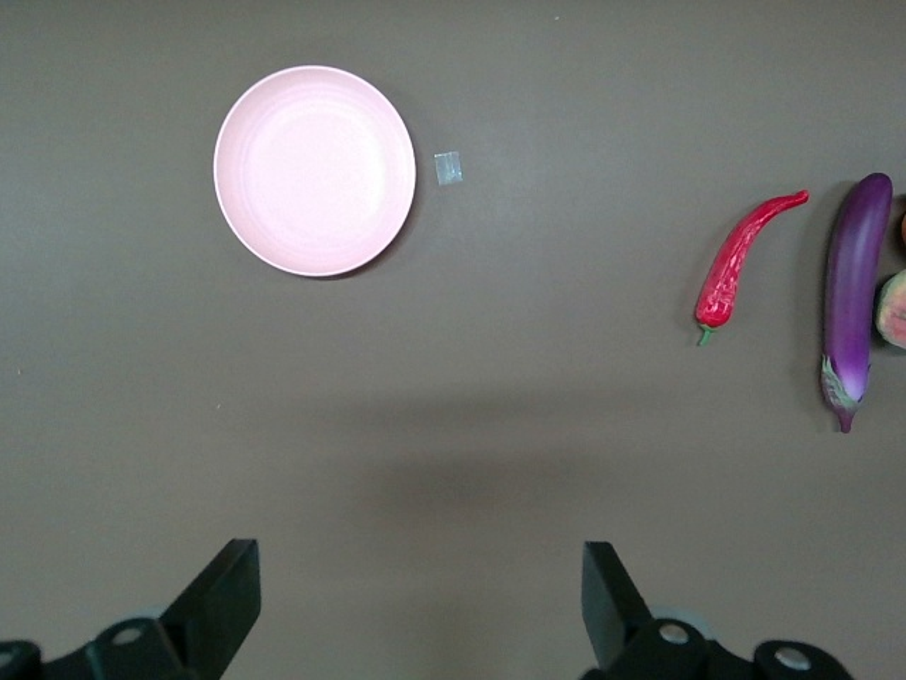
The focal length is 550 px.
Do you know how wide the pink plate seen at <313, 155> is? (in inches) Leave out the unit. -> 7.8
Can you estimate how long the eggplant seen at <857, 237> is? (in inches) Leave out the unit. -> 9.0
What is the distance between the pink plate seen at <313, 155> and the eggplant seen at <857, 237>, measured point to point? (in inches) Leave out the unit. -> 20.6
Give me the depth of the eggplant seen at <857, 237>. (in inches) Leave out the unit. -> 19.8
